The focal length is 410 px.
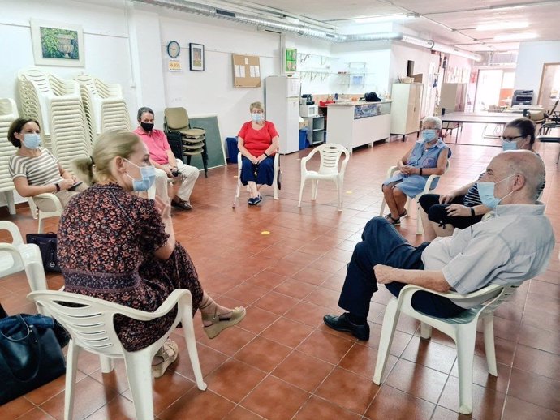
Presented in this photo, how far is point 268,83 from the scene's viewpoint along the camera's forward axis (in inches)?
321

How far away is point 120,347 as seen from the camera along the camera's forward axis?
1515mm

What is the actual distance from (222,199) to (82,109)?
77.2 inches

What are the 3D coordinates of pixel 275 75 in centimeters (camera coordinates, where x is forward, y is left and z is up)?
(827, 9, 274)

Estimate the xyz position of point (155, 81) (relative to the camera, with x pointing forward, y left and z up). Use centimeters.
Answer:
(605, 186, 192)

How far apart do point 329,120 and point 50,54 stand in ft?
18.2

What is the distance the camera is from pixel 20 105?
468cm

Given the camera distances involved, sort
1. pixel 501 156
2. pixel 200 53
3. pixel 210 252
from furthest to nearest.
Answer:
pixel 200 53 > pixel 210 252 > pixel 501 156

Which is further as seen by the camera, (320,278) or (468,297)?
(320,278)

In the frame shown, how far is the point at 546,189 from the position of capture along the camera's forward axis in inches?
218

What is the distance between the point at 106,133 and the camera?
166 centimetres

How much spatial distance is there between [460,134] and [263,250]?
10.3 meters

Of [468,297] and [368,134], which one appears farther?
[368,134]

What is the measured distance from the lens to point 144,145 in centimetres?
174

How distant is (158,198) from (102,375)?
3.05 feet

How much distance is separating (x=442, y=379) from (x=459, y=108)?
16.4 metres

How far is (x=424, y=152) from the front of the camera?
12.9 feet

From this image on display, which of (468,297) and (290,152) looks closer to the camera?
(468,297)

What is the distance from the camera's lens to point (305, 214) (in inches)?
179

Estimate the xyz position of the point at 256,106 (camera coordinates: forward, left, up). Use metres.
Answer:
(4.87, 0.28, 1.24)

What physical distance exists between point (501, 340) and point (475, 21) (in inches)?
367

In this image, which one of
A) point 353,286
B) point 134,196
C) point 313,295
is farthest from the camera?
point 313,295

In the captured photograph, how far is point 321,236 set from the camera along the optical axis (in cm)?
388
